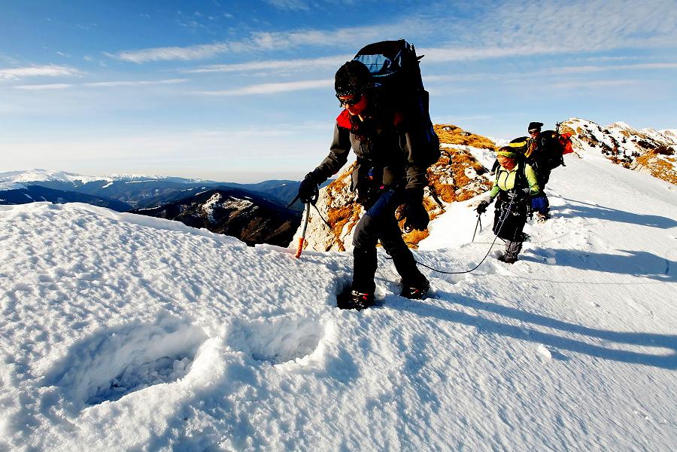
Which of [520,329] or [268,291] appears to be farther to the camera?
[520,329]

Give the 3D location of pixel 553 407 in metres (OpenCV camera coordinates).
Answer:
(2.11, 1.78, 3.13)

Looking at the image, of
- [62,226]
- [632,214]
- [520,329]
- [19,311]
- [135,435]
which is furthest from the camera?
[632,214]

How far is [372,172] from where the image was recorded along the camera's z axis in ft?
14.1

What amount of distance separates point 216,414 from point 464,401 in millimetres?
2135

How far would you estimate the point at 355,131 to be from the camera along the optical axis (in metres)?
4.01

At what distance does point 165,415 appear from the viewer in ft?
6.39

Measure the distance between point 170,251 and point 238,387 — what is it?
6.22ft

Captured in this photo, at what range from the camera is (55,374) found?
1.97 metres

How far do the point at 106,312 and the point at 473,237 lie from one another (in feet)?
24.0

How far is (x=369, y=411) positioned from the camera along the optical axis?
2.50 meters

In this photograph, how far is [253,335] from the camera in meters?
2.92

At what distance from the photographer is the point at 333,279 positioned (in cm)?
436

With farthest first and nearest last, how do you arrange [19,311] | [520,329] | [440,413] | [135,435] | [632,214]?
[632,214]
[520,329]
[440,413]
[19,311]
[135,435]

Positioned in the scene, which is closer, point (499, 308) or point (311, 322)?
point (311, 322)

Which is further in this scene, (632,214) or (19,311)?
(632,214)

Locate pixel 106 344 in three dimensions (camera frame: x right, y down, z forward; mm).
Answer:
(-1663, 849, 2285)

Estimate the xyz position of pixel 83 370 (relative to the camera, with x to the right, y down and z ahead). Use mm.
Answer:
(-1683, 950, 2102)

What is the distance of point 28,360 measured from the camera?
1.96 metres

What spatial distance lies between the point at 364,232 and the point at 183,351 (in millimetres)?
2263

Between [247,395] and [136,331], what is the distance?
3.31 feet

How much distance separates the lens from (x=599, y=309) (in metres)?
5.45

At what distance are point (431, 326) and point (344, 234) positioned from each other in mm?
10278
